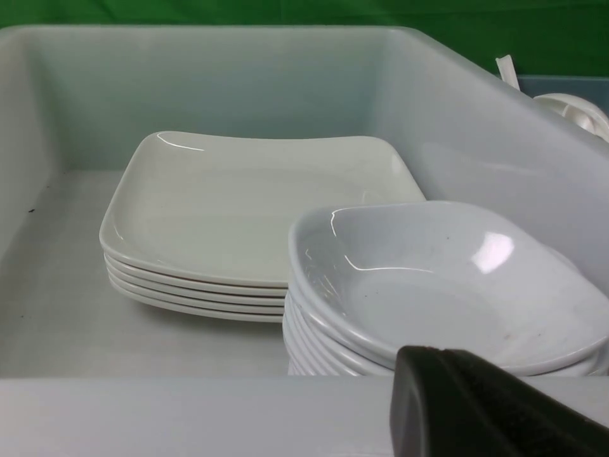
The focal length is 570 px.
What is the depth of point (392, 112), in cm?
54.5
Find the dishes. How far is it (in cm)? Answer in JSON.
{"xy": [444, 286], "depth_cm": 28.2}
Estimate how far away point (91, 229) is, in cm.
49.5
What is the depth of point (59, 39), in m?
0.54
